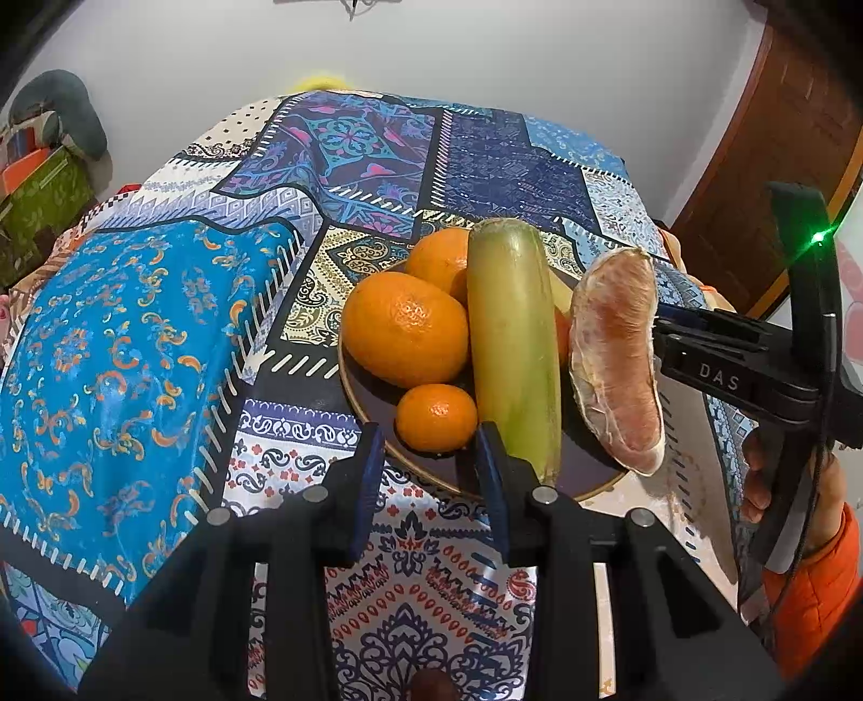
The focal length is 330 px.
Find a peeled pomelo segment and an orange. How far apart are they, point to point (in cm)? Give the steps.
Peeled pomelo segment: pixel (615, 297), depth ~ 13.4 cm
Orange: pixel (403, 329), depth ~ 13.3 cm
Gap in the image plane ~ 9.7 cm
Depth gap = 13.4 - 13.3 = 0.1 cm
Distance = sqrt(gap in the image plane**2 + depth gap**2) = sqrt(9.7**2 + 0.1**2) = 9.7 cm
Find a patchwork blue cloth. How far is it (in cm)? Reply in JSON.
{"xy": [169, 281], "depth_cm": 15.1}
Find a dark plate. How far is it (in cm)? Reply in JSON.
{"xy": [588, 471], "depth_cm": 14.0}
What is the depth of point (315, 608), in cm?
4.4
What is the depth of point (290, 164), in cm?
23.8
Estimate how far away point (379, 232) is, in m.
0.257
